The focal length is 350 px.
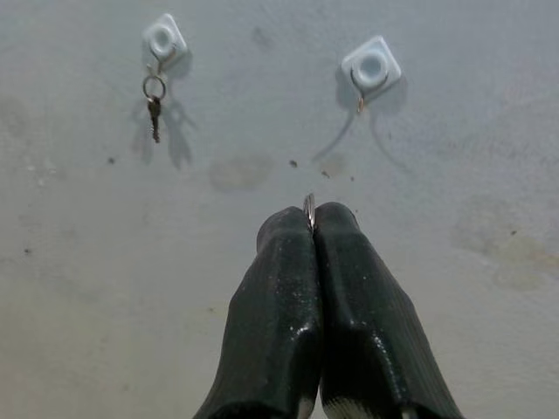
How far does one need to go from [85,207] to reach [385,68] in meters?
0.424

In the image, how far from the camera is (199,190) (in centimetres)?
42.0

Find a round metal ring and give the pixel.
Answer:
(163, 86)

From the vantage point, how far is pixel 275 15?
13.11 inches

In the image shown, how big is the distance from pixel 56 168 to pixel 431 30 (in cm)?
48.9

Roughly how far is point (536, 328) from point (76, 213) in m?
0.564

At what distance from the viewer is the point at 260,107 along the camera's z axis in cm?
36.6

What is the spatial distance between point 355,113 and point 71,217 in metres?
0.421

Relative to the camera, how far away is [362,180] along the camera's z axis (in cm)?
34.9

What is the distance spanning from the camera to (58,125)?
0.465 metres

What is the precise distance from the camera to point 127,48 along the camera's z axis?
0.396m

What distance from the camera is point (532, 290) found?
0.319 metres

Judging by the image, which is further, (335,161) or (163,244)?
(163,244)

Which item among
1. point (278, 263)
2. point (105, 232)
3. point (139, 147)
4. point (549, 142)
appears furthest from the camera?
point (105, 232)

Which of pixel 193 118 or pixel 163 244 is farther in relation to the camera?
pixel 163 244

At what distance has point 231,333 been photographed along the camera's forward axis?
6.0cm

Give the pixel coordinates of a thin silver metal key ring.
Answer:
(308,209)

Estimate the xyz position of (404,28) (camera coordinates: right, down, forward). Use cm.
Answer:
(11.0, -15.3, 30.1)

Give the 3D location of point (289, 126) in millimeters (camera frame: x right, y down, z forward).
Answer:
(12, -82, 361)
